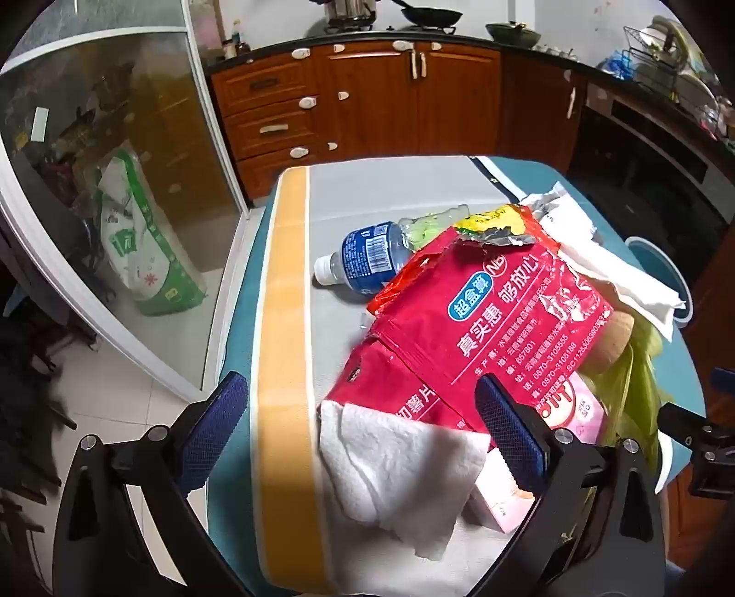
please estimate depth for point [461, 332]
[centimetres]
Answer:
The camera is 14.9 cm from point [461, 332].
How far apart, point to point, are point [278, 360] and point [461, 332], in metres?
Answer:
approx 0.169 m
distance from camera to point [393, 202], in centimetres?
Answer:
Looks like 39.1 cm.
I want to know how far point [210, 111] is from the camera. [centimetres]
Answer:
Approximately 84.0 cm.
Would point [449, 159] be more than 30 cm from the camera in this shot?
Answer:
yes
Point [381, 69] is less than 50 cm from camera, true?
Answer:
no
